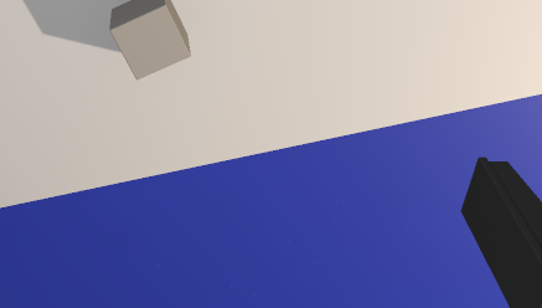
Find which of the surface at (374, 291) and the surface at (330, 41) lies farther from the camera. Format: JSON -> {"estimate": "surface at (374, 291)"}
distance from the block at pixel (149, 32) to the surface at (30, 61)? [millimeters] Format: JSON -> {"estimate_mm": 104}
What's the z-distance of the block at pixel (149, 32) from the camera? [millimeters] Format: JSON -> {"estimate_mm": 469}
Give the depth of the surface at (102, 212) relative to the camera. [millimeters] Format: JSON -> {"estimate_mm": 589}
Estimate the camera's range to the surface at (244, 289). [millimeters] Format: JSON -> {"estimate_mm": 655}
Find the depth of the surface at (226, 292). [millimeters] Format: JSON -> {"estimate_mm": 654}
